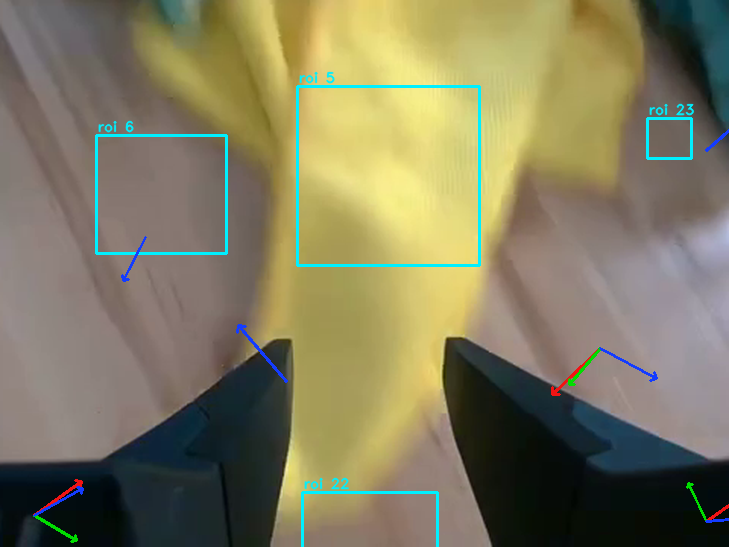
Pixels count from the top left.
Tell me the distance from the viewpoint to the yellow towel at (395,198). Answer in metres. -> Roughly 0.189 meters.
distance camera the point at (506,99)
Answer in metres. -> Looks like 0.209 meters.
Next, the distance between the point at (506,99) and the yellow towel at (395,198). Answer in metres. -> They're about 0.067 meters apart.
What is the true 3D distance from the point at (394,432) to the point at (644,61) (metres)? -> ~0.230 meters
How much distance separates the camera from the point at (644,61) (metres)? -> 0.265 meters.
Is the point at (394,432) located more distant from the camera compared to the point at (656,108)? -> no
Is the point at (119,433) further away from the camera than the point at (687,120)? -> no
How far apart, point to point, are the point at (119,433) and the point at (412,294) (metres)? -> 0.117 meters or so.
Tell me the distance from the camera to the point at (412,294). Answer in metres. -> 0.187 meters from the camera.
